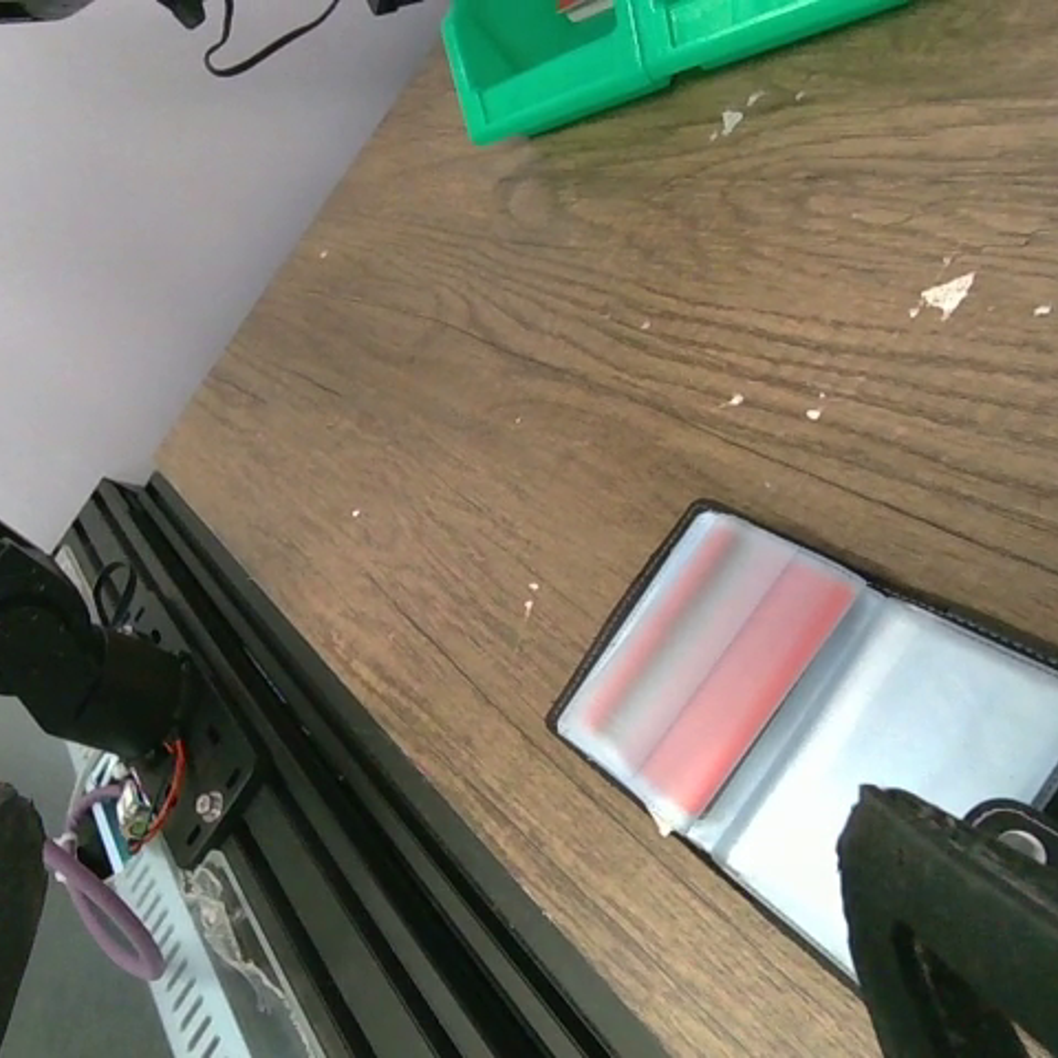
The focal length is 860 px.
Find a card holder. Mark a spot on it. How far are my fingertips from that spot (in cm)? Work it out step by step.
Where the fingertips would meet: pixel (441, 839), depth ≈ 9.5 cm
Card holder: pixel (763, 682), depth ≈ 26.4 cm
Ahead = object depth − fingertip depth = 26.4 − 9.5 = 16.9 cm
Right of the fingertips ≈ 10.2 cm
Down from the fingertips ≈ 1.3 cm
Straight-line distance = √(ahead² + right² + down²) = √(16.9² + 10.2² + 1.3²) = 19.8 cm
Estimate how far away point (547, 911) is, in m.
0.295
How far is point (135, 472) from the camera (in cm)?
74.9
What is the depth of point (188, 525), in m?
0.599
